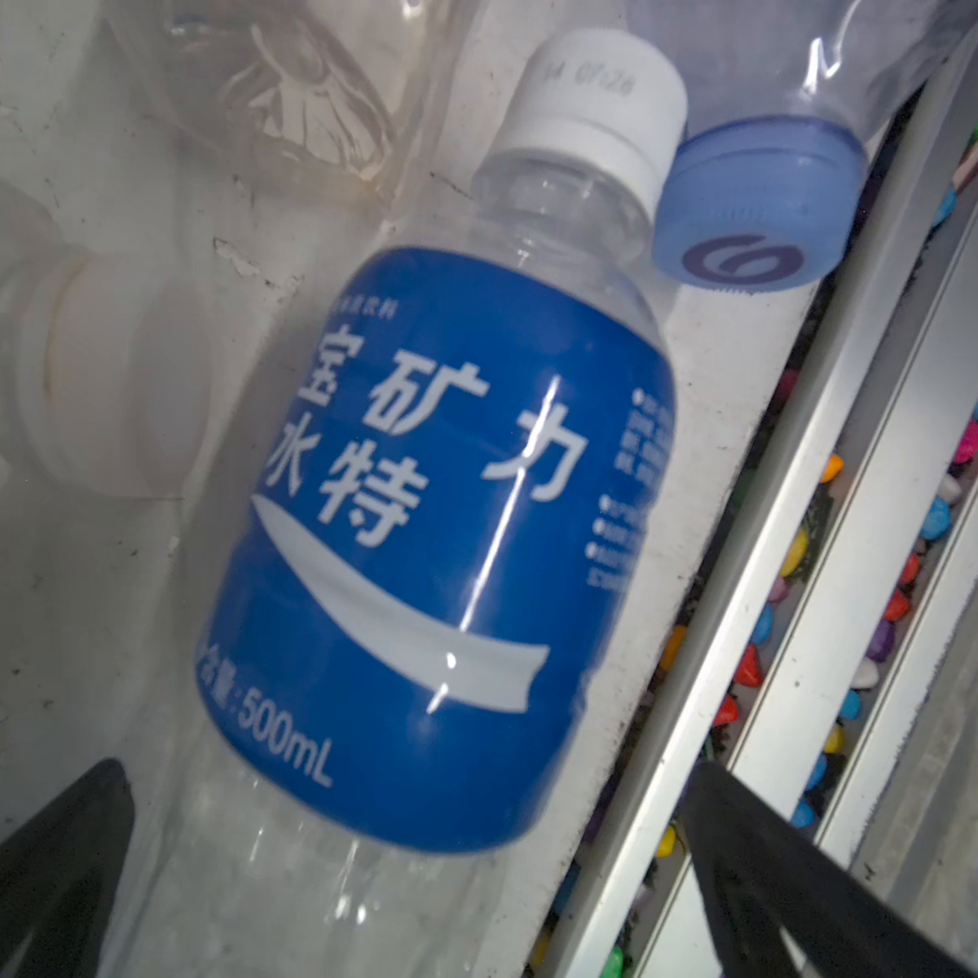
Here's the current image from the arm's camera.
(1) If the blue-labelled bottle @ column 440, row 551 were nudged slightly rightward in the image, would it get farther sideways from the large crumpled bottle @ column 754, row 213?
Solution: no
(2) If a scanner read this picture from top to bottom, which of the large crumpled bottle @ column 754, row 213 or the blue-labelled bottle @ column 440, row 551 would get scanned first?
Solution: the large crumpled bottle
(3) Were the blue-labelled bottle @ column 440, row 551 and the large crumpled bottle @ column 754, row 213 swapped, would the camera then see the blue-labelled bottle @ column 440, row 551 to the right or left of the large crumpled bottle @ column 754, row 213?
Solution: right
